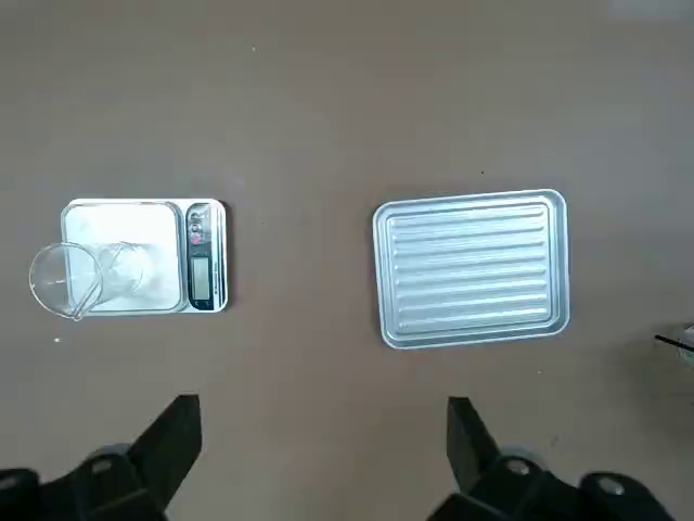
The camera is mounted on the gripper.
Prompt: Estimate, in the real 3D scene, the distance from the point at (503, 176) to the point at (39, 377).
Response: 27.0 inches

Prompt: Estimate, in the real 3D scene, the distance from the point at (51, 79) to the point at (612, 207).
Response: 29.7 inches

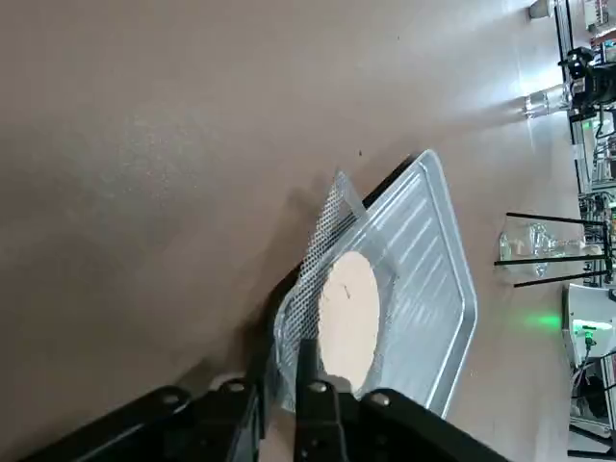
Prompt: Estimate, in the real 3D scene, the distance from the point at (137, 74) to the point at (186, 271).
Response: 3.2 inches

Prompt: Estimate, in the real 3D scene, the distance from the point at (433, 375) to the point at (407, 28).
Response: 12.7 inches

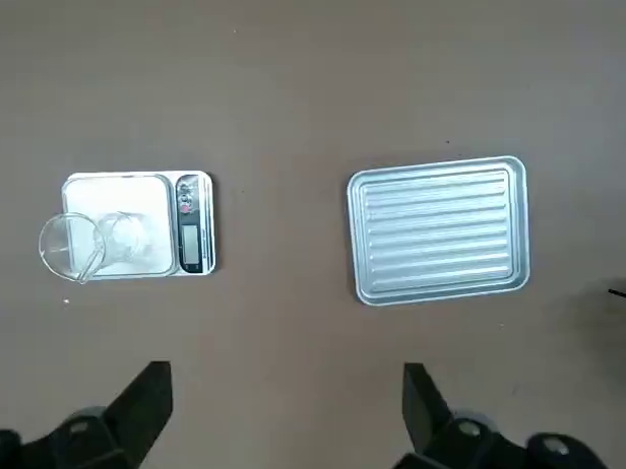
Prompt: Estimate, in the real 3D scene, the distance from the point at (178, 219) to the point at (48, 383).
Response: 12.9 inches

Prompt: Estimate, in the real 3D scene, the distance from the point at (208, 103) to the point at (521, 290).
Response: 21.2 inches

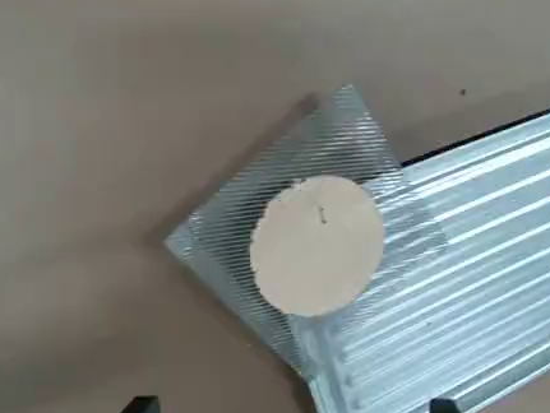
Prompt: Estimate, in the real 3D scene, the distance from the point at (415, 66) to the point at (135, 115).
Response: 6.3 inches

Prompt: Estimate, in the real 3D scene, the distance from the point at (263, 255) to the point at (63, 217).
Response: 4.0 inches

